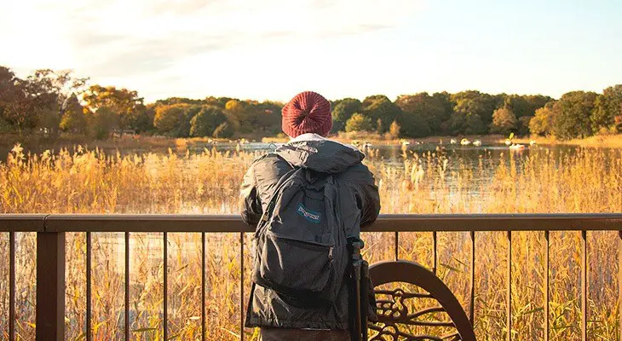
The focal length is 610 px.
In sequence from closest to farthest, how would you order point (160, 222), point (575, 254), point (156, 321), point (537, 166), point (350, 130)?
point (160, 222) → point (156, 321) → point (575, 254) → point (537, 166) → point (350, 130)

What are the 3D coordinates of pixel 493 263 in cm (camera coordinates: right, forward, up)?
(161, 538, -82)

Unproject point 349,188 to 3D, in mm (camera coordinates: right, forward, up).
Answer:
(121, 1907, -57)

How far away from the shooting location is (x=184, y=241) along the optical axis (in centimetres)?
721

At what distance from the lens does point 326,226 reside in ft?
5.99

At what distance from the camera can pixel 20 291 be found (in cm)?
526

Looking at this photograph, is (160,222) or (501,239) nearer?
(160,222)

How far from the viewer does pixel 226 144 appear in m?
52.2

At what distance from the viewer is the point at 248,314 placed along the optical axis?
1.99 meters

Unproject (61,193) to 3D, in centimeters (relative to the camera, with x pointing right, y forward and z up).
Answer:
(-381, 934, -35)

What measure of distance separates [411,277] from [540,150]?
103ft

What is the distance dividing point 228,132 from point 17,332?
117ft

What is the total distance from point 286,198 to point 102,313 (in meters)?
3.66

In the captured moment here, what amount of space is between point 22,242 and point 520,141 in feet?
141

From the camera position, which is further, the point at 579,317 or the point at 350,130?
the point at 350,130

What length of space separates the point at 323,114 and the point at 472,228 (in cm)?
98

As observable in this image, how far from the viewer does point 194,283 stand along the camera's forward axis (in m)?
5.15

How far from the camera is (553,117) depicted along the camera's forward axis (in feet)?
127

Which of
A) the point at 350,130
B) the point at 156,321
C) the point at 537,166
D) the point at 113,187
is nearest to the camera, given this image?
the point at 156,321

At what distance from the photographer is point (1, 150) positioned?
23.2m

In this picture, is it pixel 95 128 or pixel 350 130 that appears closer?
pixel 95 128

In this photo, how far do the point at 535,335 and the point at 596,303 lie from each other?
1105 mm

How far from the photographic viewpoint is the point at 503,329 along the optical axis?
407 cm
